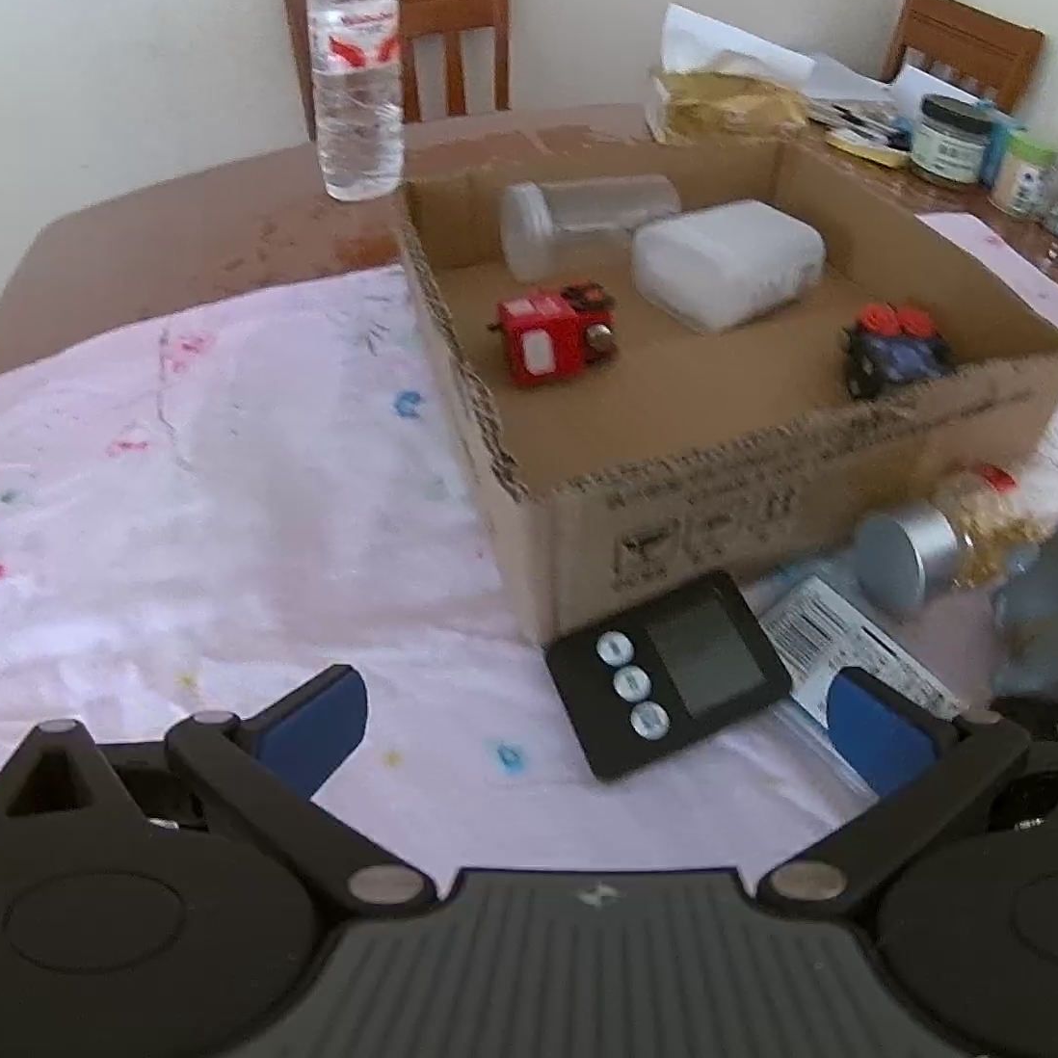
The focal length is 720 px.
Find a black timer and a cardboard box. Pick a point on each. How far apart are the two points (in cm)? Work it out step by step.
Black timer: at (674, 674), depth ≈ 22.1 cm
Cardboard box: at (758, 491), depth ≈ 22.0 cm
Offset in the image plane ≈ 6.3 cm
Depth offset = 22.1 − 22.0 = 0.1 cm
Straight-line distance = √(offset in the image plane² + depth offset²) = √(6.3² + 0.1²) = 6.3 cm
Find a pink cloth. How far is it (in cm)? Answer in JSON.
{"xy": [172, 483], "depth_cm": 28.0}
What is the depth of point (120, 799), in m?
0.065
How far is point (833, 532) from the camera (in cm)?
26.0
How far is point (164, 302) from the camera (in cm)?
39.2
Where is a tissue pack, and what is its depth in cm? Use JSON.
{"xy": [729, 101], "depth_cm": 53.4}
